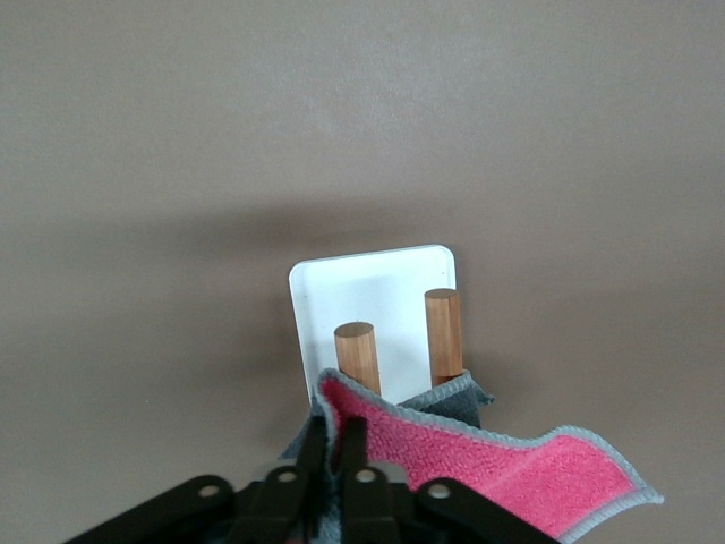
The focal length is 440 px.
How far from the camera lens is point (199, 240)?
26.9cm

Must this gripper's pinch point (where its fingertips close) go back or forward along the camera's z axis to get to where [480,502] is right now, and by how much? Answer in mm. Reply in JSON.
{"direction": "back", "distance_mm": 59}

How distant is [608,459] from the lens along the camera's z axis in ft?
0.627

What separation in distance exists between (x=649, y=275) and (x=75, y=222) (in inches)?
14.76

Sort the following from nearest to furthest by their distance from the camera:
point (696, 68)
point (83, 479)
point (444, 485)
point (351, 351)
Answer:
point (444, 485)
point (351, 351)
point (696, 68)
point (83, 479)

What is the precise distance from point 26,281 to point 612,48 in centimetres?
38.2

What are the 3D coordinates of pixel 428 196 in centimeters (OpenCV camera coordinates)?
(3.9, -5.0, 27.5)

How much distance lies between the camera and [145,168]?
25.6 centimetres

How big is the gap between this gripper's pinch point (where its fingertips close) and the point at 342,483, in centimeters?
4.9

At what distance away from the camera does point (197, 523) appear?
0.333ft

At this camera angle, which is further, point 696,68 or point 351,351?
point 696,68

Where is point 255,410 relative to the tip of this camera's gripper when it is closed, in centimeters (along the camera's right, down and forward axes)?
(-6.6, 3.0, 13.8)

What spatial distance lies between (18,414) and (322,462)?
0.268 meters

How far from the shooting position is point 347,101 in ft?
0.841

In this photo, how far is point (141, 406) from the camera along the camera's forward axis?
0.294 meters

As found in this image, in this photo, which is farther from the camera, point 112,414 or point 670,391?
point 670,391

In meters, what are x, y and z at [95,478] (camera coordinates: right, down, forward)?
(-0.189, 0.141, 0.305)

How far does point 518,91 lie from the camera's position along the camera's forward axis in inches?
10.37

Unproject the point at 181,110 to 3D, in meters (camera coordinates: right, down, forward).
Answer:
(-0.105, -0.095, 0.249)

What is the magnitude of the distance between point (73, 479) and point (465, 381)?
0.947 ft

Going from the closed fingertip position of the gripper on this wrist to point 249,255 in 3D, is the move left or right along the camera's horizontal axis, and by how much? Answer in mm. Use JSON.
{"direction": "left", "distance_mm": 62}

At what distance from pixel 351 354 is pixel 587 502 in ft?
0.444

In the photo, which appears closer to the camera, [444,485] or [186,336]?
[444,485]

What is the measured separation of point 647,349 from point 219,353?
0.304 meters

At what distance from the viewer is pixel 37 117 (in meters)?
0.244

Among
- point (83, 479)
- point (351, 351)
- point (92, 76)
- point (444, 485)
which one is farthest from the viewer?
point (83, 479)

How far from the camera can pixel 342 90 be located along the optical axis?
0.835ft
